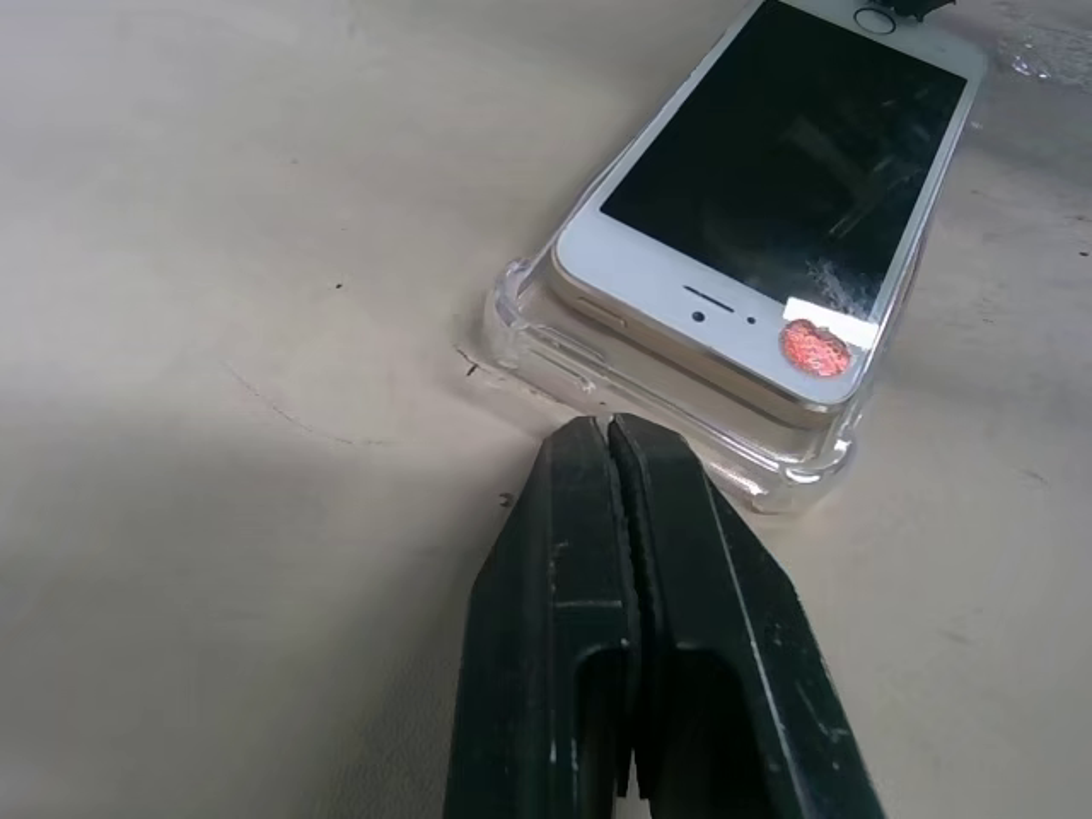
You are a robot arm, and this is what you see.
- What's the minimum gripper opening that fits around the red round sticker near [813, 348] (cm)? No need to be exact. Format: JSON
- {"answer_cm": 1}
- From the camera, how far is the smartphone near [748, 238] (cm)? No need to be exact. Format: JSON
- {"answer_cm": 12}
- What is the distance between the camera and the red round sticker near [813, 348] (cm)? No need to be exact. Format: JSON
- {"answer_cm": 11}
